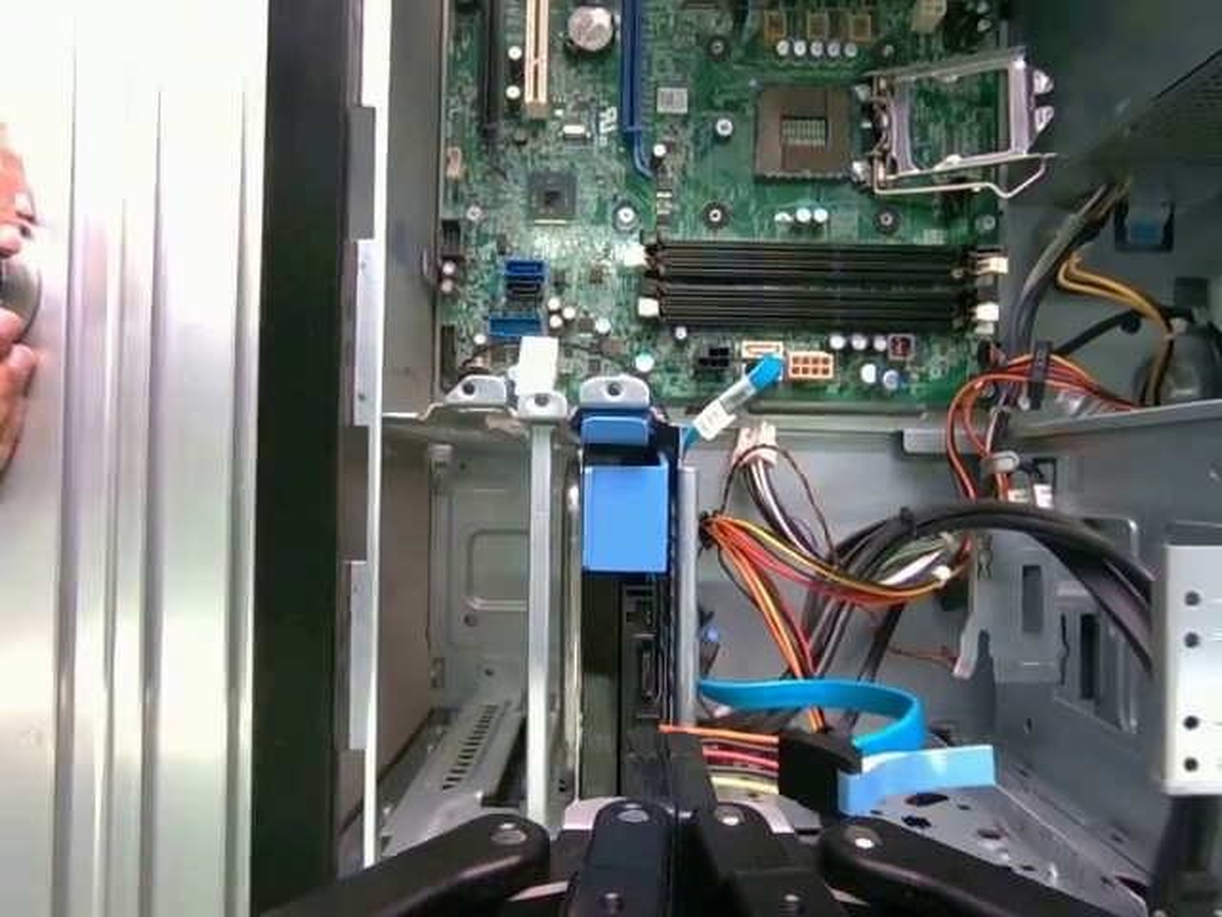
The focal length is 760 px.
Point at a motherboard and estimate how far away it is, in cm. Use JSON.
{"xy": [663, 205], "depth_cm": 32.6}
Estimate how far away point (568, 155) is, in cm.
32.7
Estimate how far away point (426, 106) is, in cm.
31.0
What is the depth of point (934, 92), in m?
0.33
